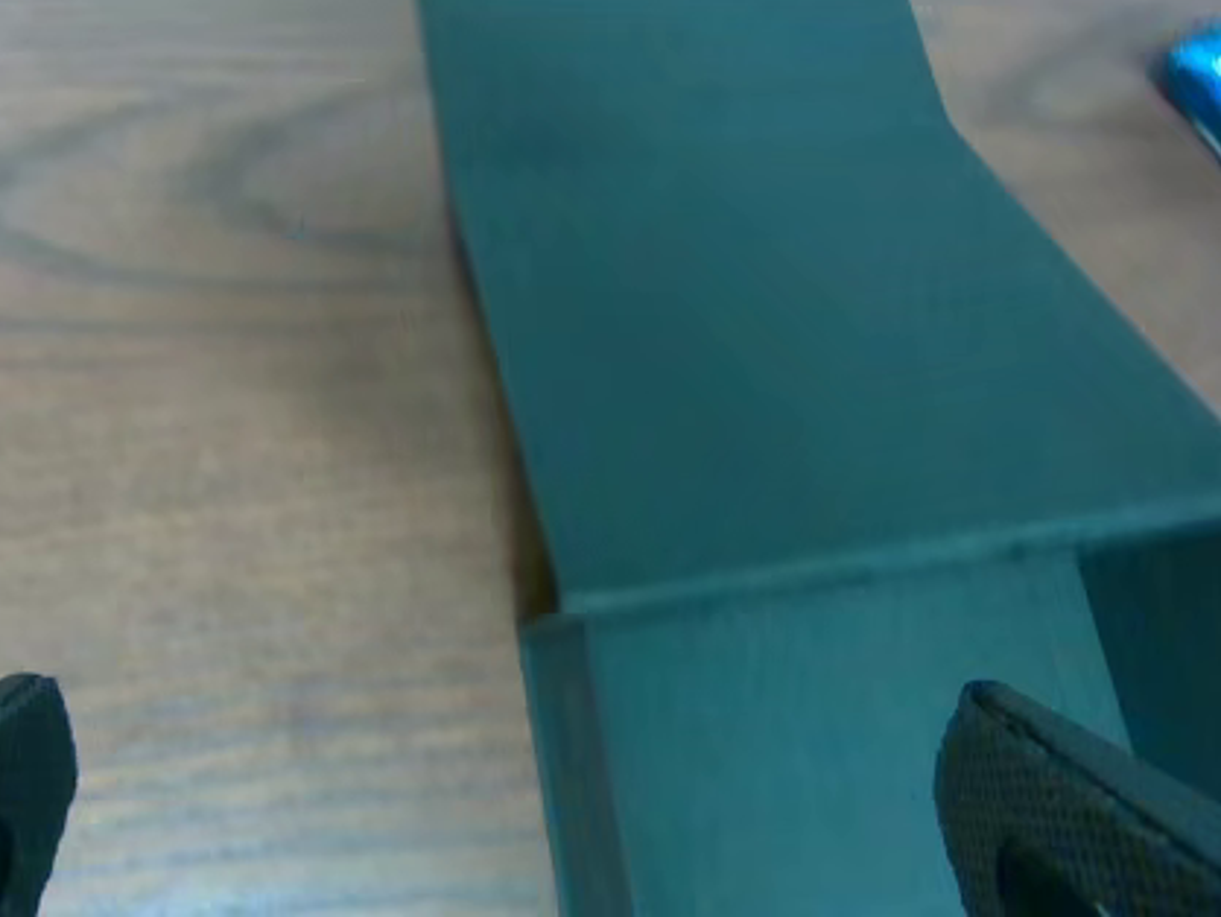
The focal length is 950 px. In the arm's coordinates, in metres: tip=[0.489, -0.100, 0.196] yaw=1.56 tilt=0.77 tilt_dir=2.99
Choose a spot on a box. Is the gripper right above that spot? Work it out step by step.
Box: pixel (895, 492)
Where the gripper would land: (397, 700)
Error right in the image ~ 0.125 m
Error up in the image ~ 0.054 m
Image right, in the arm's axes = (cos(yaw), sin(yaw)) = (cos(1.56), sin(1.56)) = (0.011, 1.000)
Image up, in the arm's axes = (-sin(yaw), cos(yaw)) = (-1.000, 0.011)
Move = error right * image right + error up * image up = 0.125 * (0.011, 1.000) + 0.054 * (-1.000, 0.011) = (-0.053, 0.126) m
Target = tip + move = (0.489, -0.100) + (-0.053, 0.126) = (0.436, 0.026) m
Length of the move = sqrt((-0.053)**2 + 0.126**2) = 0.137 m
Lined up (within 0.02 m)? 0.137 >= 0.02, so no
